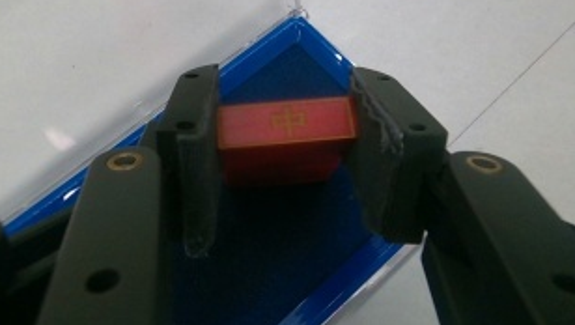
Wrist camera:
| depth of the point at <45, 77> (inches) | 6.0 |
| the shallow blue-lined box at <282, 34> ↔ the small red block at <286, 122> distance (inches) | 2.1 |
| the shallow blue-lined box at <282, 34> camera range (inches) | 5.6 |
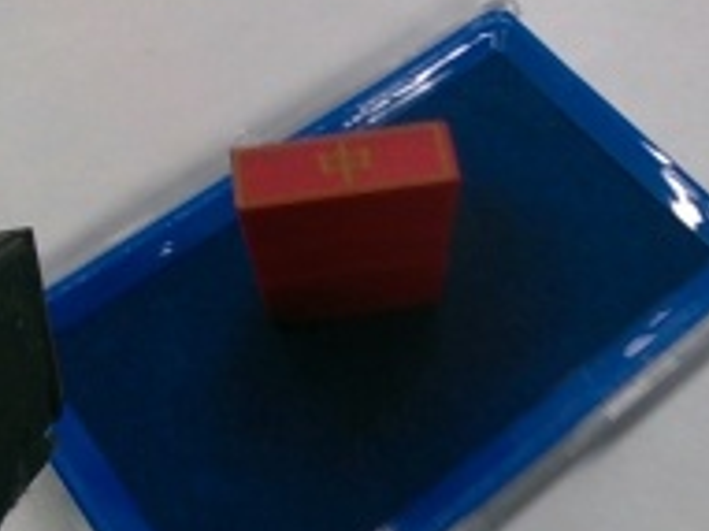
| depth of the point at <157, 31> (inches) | 8.2 |
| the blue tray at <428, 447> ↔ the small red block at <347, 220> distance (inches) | 1.8 |
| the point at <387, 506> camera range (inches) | 5.3 |
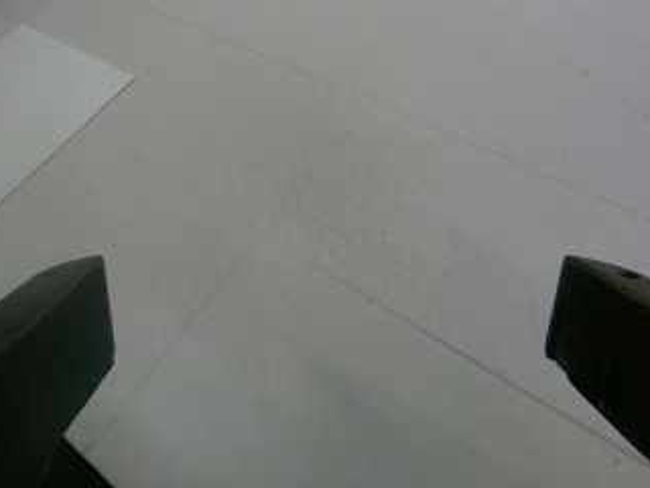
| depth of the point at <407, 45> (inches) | 9.7 |
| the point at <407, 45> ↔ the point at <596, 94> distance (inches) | 3.8 |
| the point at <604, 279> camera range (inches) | 3.1 |
